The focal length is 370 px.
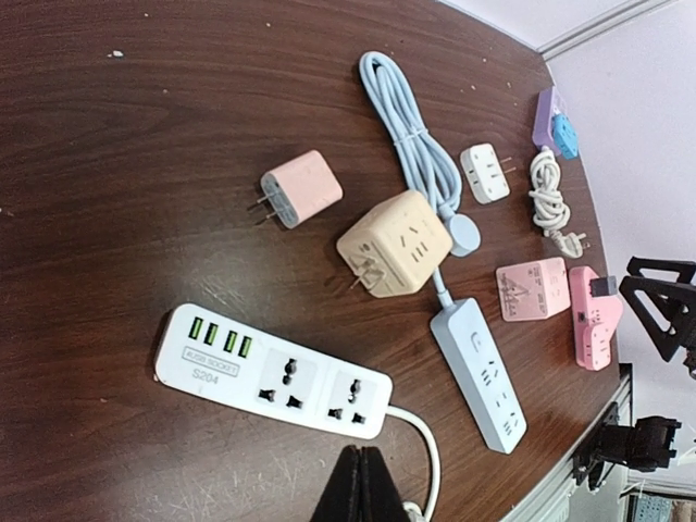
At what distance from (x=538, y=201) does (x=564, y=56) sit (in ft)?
1.57

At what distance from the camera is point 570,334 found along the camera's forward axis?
0.48 m

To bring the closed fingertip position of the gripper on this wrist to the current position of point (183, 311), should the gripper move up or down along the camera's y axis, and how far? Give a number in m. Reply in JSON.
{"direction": "up", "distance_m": 0.031}

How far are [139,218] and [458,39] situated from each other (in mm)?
472

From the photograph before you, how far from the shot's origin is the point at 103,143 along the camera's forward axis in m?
0.20

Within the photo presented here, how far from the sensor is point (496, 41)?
1.660ft

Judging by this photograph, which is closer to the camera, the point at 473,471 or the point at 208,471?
the point at 208,471

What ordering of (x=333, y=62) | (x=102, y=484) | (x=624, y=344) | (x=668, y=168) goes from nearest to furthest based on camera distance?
(x=102, y=484) → (x=333, y=62) → (x=668, y=168) → (x=624, y=344)

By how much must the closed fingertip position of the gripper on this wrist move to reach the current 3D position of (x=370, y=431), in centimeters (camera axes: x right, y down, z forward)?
(0.8, 5.9, 14.8)

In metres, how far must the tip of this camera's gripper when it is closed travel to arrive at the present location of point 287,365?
0.14

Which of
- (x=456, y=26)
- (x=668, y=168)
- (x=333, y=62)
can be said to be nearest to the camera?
(x=333, y=62)

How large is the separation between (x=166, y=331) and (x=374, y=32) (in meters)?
0.36

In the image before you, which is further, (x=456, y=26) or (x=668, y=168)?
(x=668, y=168)

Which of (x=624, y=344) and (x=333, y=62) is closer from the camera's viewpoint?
(x=333, y=62)

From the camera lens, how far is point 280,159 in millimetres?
267

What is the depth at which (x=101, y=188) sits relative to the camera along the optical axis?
0.637 ft

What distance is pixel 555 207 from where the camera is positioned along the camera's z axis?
0.43m

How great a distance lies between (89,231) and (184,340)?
0.317ft

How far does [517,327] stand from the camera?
0.40m

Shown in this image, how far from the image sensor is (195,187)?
0.23 m

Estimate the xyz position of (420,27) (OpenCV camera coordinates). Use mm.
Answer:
(81, -314, 395)

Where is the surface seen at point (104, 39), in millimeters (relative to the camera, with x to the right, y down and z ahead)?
(-195, -180, 197)

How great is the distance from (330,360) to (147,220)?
0.15 m

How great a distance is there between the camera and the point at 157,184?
0.21m

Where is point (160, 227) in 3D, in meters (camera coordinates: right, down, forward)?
(-0.129, -0.029, 0.214)

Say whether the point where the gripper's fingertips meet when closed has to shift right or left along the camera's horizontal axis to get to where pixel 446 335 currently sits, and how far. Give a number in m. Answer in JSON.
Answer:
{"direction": "right", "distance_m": 0.076}

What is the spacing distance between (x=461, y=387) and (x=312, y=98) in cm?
29.8
